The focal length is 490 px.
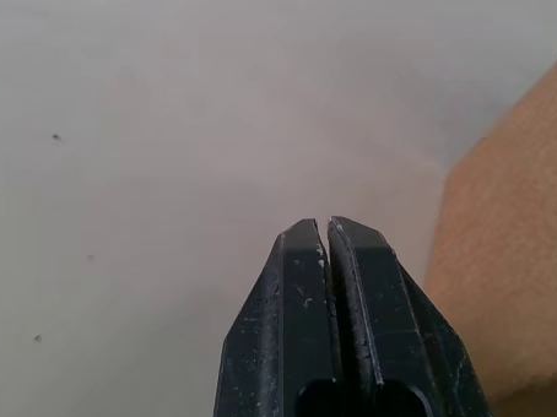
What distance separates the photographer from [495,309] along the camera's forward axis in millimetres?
97

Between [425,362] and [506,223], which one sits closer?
[425,362]

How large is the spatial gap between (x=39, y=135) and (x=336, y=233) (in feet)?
0.266

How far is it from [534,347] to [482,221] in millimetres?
48

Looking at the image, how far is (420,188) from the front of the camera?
157 millimetres

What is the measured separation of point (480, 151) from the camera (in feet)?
0.517

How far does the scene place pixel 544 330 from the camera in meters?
0.083

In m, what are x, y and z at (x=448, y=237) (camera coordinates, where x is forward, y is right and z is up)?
(0.143, 0.050, -0.008)

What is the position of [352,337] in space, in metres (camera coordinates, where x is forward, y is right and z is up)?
(0.065, 0.010, -0.017)

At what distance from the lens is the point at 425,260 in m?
0.139

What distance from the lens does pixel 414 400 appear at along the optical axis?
0.187 ft

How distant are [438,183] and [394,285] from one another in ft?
0.337

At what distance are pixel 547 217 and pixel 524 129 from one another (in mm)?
43

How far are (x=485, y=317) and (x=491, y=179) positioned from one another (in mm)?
51

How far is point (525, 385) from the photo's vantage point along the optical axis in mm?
80

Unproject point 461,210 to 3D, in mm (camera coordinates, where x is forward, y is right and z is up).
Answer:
(143, 54, 0)

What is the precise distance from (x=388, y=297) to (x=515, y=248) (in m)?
0.053

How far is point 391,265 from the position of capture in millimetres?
72

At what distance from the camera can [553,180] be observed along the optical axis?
0.107m

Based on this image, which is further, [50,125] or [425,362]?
[50,125]
